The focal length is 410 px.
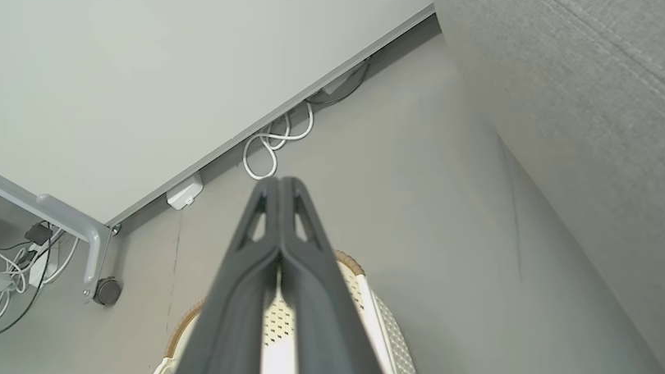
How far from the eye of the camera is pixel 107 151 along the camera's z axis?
798 millimetres

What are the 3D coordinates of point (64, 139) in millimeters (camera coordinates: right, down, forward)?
(-551, -98, 752)

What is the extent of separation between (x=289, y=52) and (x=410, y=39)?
0.27 m

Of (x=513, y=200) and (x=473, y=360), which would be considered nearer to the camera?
(x=473, y=360)

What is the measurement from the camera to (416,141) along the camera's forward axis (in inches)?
27.31

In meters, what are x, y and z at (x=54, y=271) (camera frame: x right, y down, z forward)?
(-0.844, 0.262, 1.121)

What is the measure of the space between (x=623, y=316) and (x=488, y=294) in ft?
0.43

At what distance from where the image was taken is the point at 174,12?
63.5cm

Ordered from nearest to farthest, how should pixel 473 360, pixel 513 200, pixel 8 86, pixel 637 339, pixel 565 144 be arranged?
pixel 565 144
pixel 637 339
pixel 473 360
pixel 513 200
pixel 8 86

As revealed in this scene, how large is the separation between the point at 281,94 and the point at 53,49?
0.42 m

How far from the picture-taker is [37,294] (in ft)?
3.60

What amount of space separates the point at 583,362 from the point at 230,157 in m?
0.77

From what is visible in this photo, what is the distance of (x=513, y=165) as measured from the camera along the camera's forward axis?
0.58 meters

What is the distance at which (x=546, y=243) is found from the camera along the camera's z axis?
0.51m

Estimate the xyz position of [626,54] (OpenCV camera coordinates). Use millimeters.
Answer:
(141, -64, 203)

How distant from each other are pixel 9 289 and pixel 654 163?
5.321 feet

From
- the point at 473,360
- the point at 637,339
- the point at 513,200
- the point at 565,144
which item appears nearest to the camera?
the point at 565,144

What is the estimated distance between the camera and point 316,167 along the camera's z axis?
782mm

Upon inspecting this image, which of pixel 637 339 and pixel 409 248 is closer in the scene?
pixel 637 339

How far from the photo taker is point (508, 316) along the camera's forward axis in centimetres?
48.5

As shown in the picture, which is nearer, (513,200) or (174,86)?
(513,200)

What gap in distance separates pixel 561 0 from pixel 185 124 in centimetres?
70.8

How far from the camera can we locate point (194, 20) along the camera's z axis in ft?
2.14
